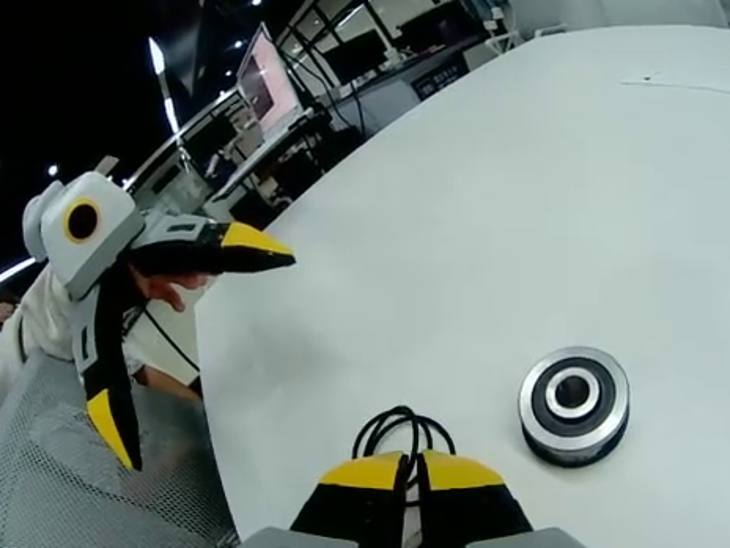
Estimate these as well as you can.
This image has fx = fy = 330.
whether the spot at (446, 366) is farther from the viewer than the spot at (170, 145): No.
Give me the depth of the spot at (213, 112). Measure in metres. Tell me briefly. Close to 4.63 m.
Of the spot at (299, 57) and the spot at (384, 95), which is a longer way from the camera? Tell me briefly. Looks like the spot at (299, 57).
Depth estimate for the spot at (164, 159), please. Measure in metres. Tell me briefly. Depth: 4.57 m.
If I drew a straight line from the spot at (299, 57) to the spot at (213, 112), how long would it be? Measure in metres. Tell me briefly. Looks like 1.64 m.
